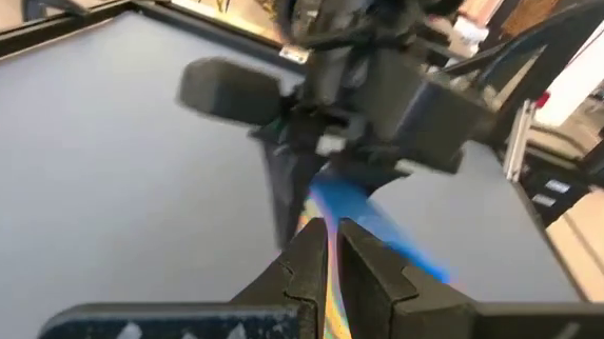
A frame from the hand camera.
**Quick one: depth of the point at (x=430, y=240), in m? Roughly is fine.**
0.38

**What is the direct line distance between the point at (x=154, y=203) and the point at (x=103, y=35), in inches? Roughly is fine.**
13

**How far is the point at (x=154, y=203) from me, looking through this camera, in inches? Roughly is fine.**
11

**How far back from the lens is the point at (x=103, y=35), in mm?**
490

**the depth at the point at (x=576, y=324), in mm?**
35

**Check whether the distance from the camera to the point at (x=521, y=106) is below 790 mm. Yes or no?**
Yes

